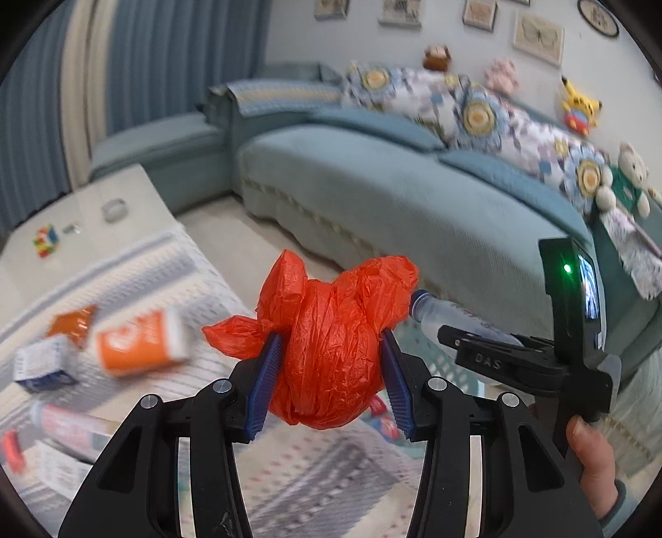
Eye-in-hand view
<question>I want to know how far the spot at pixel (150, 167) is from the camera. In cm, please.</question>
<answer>Roughly 82.9 cm from the viewpoint.</answer>
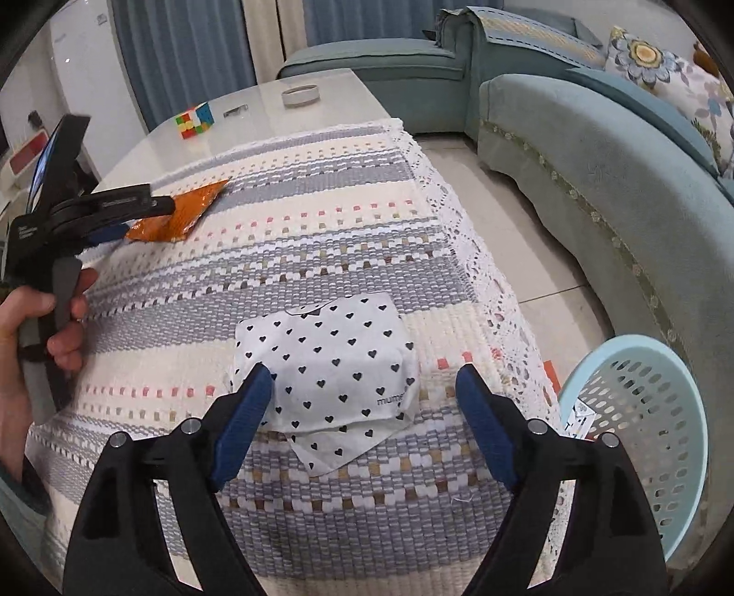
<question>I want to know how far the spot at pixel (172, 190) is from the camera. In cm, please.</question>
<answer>Roughly 26.4 cm from the viewpoint.</answer>
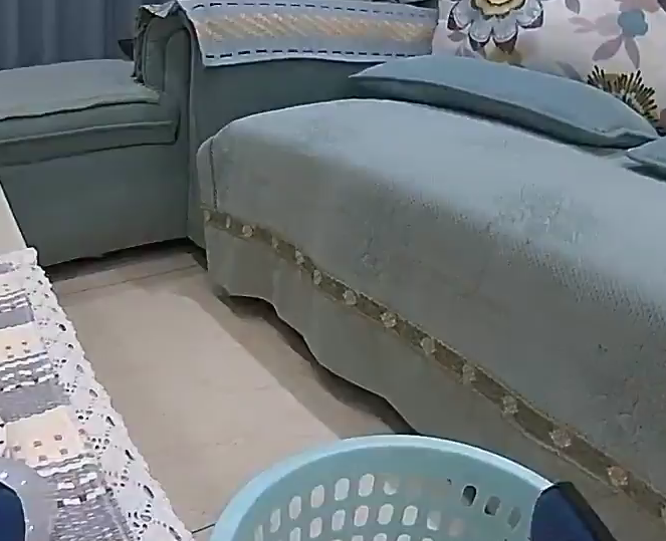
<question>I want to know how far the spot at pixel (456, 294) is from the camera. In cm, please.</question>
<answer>Roughly 76.1 cm from the viewpoint.</answer>
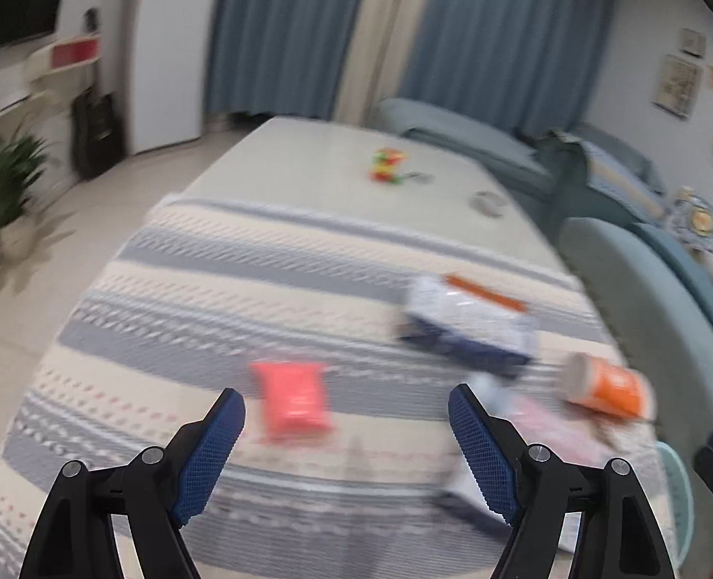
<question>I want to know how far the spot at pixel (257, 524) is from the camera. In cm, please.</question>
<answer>Roughly 13.9 cm from the viewpoint.</answer>
